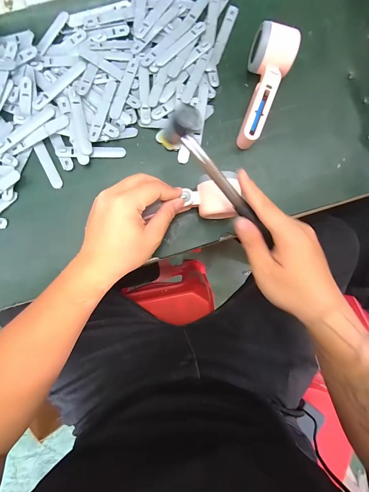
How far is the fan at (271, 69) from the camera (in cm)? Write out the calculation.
Endpoints: (282, 24), (240, 149)
Physical span ≈ 18.8 cm
Span in the image = √((282 - 240)² + (149 - 24)²) = 132 px
Focal length ≈ 240 px
Depth = focal length · physical span / span in the image = 240 · 18.8 / 132 = 34.2 cm
